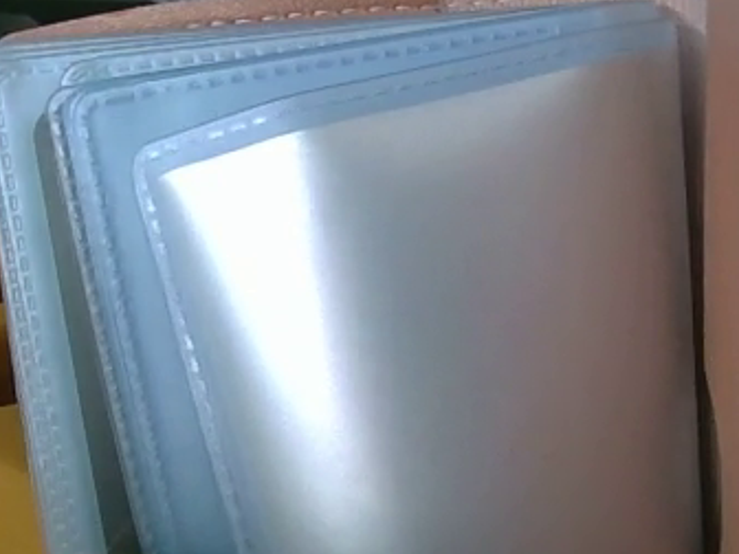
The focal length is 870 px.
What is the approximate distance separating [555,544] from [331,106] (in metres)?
0.045

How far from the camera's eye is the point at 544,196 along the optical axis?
0.246 feet

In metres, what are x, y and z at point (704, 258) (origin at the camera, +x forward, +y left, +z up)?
(0.079, -0.032, 0.002)

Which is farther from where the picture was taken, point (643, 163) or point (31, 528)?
point (31, 528)

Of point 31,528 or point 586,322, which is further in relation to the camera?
point 31,528

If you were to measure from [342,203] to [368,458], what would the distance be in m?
0.023

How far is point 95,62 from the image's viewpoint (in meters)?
0.088

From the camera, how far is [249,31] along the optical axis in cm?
8.5

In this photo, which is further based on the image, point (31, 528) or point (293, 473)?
point (31, 528)

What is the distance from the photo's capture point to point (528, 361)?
77 millimetres

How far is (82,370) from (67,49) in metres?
0.033

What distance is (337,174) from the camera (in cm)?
7.5

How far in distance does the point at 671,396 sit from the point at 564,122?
0.030 m

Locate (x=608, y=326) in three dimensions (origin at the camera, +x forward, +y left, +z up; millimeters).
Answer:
(79, -22, -5)

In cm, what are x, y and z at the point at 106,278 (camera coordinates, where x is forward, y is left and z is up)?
(8.7, 2.5, 0.0)

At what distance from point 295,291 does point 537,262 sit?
21mm

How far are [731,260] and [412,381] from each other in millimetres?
30

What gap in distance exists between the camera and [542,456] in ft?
0.258

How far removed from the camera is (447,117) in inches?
2.92

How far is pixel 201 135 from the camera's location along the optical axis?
82 mm

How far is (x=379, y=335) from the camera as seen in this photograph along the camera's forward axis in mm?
77
